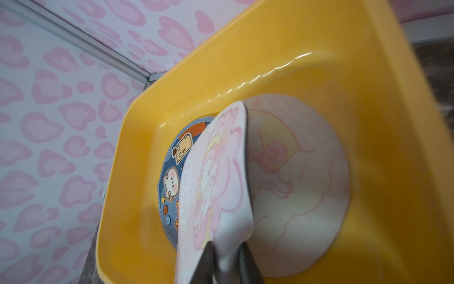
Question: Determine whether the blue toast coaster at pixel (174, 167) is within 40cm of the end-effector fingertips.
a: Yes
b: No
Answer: a

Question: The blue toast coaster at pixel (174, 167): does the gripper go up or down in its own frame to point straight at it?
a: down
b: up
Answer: a

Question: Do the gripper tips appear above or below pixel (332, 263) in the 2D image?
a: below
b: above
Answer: b

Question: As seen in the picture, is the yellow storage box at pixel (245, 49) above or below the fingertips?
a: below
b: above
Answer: b

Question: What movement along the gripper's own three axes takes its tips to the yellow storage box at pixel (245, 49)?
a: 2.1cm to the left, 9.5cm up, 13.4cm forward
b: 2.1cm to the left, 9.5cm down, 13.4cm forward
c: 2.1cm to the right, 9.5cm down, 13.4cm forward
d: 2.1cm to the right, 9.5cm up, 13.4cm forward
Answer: d

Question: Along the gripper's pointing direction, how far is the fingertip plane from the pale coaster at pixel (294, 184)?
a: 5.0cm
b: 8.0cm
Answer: a

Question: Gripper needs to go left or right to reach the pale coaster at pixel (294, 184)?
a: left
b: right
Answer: b

